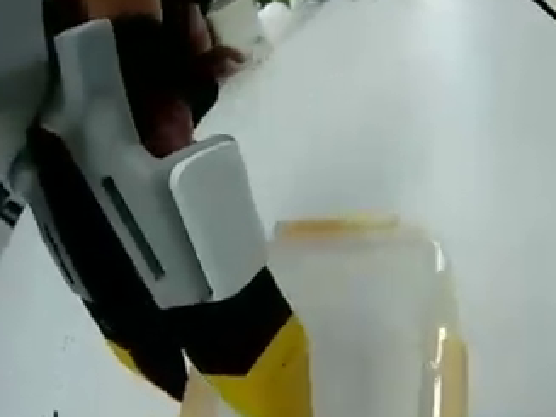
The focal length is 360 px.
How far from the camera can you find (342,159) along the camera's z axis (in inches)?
12.07

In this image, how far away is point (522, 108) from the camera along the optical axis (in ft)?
0.847

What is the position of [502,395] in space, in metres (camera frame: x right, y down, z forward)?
(0.112, 0.095, 0.140)

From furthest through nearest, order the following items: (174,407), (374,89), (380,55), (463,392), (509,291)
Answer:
1. (380,55)
2. (374,89)
3. (174,407)
4. (509,291)
5. (463,392)

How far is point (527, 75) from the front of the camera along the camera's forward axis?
0.283 meters

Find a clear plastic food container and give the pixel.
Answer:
(357,373)

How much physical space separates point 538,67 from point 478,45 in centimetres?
8.4

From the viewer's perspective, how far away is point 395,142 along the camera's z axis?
29.3 cm

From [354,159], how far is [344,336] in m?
0.154

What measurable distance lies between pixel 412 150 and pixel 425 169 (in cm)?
2.6

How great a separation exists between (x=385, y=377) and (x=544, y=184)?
0.174 m

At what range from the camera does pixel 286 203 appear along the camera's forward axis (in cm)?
30.2

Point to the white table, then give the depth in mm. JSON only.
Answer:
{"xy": [543, 186], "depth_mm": 204}

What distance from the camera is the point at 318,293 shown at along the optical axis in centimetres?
23.2

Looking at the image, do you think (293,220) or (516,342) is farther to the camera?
(293,220)

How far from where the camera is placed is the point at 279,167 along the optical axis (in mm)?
337

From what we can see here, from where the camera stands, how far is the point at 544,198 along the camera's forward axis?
0.197 metres

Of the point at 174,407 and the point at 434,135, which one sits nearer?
the point at 174,407

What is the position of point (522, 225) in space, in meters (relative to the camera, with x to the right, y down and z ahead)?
(0.155, 0.006, 0.194)
